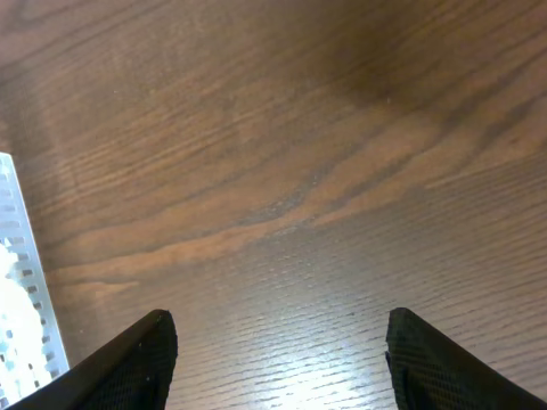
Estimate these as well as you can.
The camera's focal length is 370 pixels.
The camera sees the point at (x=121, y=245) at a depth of 28.6cm.
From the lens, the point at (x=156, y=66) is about 27.6cm away.
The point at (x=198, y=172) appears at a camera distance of 26.8cm.
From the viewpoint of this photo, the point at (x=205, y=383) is 26.8cm away.
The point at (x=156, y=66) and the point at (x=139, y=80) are 1.7cm apart.
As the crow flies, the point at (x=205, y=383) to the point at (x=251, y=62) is 23.2cm.
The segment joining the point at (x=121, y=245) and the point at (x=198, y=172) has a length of 8.6cm.
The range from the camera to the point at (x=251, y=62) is 25.6cm.
